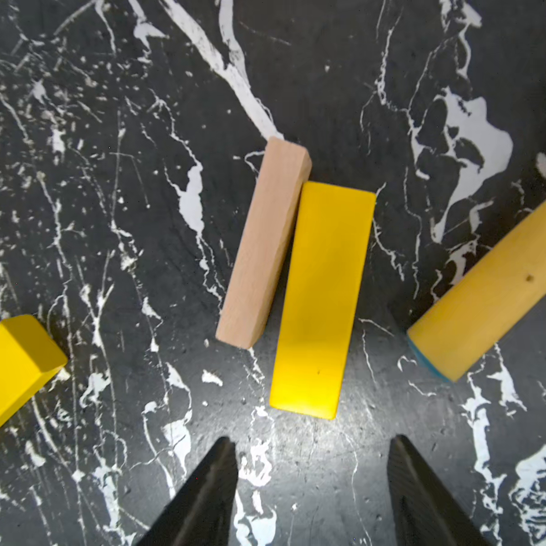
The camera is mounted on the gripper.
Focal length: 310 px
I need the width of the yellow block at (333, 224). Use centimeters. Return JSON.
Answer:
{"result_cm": 2.9}
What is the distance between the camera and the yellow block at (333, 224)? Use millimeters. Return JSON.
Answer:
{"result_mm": 120}
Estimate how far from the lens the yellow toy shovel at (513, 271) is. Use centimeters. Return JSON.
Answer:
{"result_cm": 10.7}
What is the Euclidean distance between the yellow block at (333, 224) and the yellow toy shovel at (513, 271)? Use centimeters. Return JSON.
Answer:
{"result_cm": 6.6}
